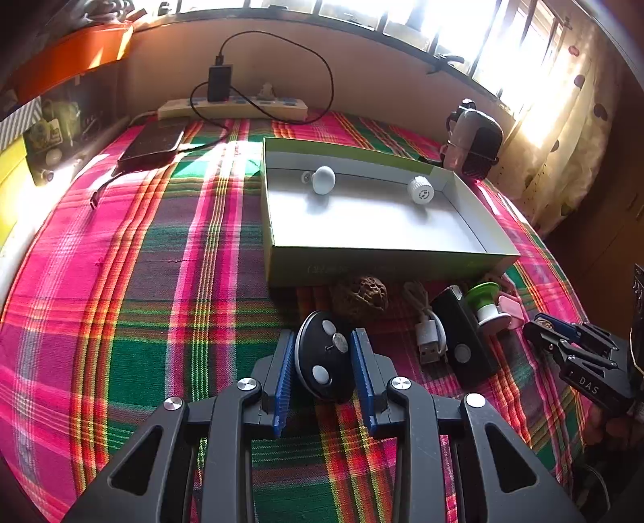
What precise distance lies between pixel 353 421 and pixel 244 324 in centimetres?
7.8

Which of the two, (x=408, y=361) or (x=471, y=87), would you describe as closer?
(x=408, y=361)

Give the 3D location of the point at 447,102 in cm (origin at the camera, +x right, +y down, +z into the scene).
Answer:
(31.9, -43.4, 45.9)

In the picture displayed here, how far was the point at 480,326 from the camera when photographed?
14.1cm

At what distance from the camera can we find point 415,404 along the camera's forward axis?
6.5 centimetres

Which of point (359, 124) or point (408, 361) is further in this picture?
point (359, 124)

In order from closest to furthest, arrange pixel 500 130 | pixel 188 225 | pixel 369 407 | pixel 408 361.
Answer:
pixel 369 407, pixel 408 361, pixel 188 225, pixel 500 130

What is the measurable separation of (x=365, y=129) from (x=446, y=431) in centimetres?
48.7

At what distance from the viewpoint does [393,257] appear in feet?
0.477

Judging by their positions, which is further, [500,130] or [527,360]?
[500,130]

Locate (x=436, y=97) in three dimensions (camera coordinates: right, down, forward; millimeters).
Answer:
(280, -431, 449)

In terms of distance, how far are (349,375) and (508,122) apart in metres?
0.879

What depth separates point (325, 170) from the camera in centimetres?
20.3

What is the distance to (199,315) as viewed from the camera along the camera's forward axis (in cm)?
12.6

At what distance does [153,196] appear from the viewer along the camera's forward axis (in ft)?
0.576

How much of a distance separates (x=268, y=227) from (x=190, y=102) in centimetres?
32.9

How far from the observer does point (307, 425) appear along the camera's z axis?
104mm

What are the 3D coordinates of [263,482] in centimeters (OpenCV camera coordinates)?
(-2.6, 9.5, 8.1)

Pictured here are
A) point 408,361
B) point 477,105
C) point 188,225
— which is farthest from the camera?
point 477,105

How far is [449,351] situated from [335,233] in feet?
0.392

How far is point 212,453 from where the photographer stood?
0.046m

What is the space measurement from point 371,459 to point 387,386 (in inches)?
2.31

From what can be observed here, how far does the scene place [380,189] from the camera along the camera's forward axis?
253 millimetres
